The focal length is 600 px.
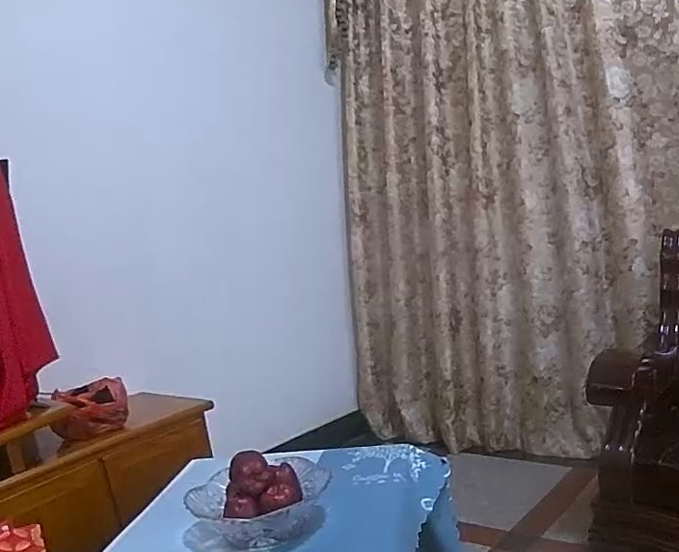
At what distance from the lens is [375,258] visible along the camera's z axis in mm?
2925

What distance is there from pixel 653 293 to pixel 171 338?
1.845 m

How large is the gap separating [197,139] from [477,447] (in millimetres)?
1849

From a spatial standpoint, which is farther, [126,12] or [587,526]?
[126,12]

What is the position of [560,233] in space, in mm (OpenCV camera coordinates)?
(892, -198, 2323)

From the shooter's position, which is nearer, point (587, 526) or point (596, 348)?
point (587, 526)

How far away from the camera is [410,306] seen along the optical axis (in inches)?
110.37

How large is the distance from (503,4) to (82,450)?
2.375 m

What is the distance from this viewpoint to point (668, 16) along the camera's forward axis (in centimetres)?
189.8

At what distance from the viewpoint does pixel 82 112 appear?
196.8 centimetres

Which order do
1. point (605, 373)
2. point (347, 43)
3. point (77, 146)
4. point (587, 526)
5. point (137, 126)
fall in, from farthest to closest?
point (347, 43) → point (137, 126) → point (77, 146) → point (587, 526) → point (605, 373)

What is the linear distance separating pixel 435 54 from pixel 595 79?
783 mm

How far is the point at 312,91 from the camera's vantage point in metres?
2.914

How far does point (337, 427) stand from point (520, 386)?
0.934 metres

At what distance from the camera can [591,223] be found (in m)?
2.237

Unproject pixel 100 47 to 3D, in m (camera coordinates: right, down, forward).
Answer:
(-0.927, -0.894, 2.013)

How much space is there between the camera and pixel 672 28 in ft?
6.204

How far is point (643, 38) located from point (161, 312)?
83.17 inches

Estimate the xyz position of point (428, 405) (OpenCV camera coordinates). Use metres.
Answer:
(0.424, 0.618, 2.763)

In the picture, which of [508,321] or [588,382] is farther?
[508,321]

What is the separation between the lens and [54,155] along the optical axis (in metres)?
1.878

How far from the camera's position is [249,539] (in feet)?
3.061

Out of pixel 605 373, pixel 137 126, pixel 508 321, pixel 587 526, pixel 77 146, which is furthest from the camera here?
pixel 508 321
